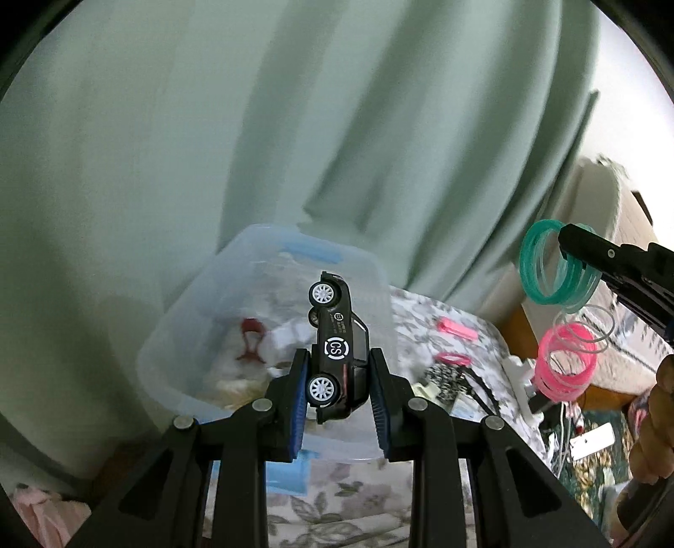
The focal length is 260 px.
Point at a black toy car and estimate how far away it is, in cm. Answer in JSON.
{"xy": [335, 363], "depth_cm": 10.5}
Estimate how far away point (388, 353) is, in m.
0.235
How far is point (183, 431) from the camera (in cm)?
6.2
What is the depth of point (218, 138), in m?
0.253
